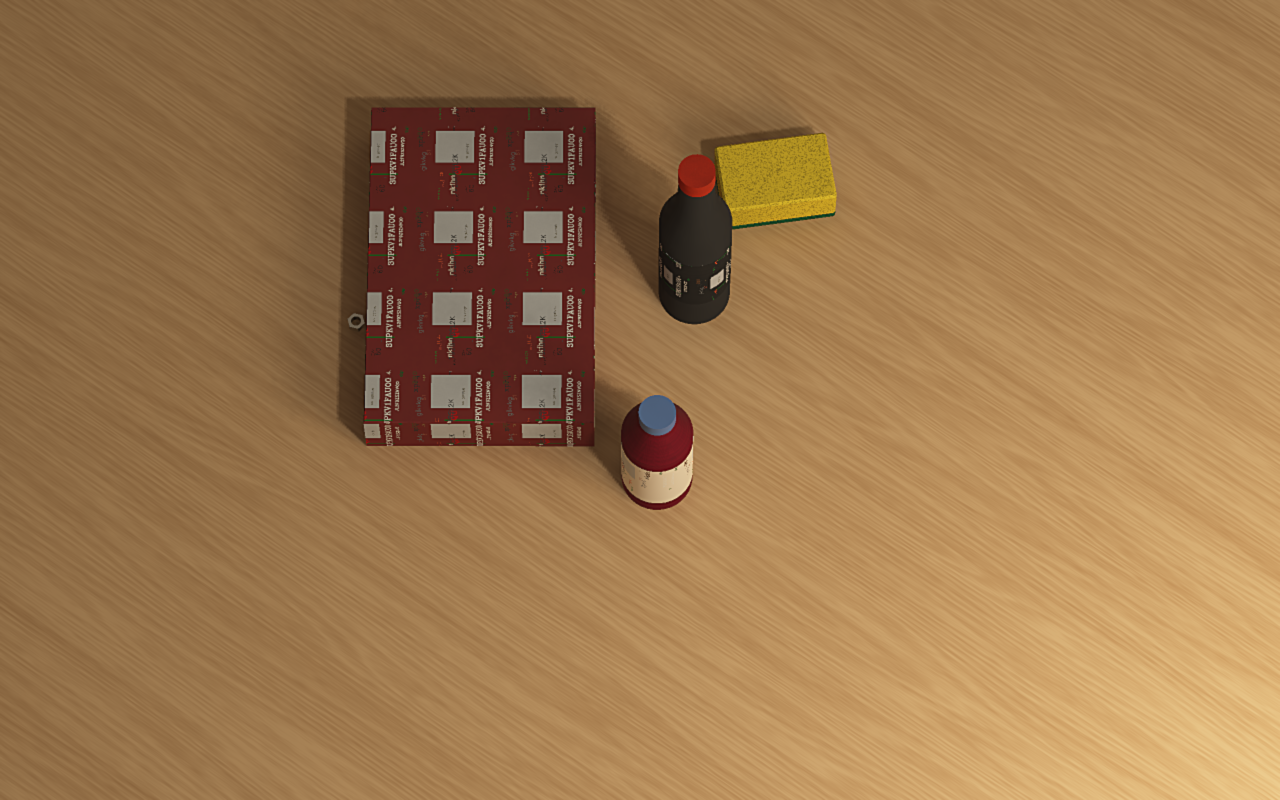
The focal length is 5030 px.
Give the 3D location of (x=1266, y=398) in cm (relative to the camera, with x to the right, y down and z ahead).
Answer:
(52.2, -0.1, 418.7)

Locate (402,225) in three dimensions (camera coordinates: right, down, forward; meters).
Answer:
(-0.198, -0.146, 4.196)

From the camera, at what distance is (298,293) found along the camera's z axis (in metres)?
4.227

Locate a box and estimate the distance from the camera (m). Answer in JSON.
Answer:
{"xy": [481, 277], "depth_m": 4.176}

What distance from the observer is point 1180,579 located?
4123mm

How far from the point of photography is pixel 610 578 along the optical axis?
4124 millimetres

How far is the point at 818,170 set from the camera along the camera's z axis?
13.873ft

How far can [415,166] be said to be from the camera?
4.217 m

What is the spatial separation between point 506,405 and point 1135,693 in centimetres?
56.5

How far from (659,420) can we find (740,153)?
1.018 feet

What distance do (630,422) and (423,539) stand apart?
21.0 centimetres

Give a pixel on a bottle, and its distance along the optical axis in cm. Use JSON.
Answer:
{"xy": [695, 246], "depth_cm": 408.1}

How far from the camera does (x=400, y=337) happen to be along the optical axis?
415.5 cm

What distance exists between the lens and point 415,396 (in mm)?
4134

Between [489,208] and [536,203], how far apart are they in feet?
0.130

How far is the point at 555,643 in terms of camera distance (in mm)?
4101
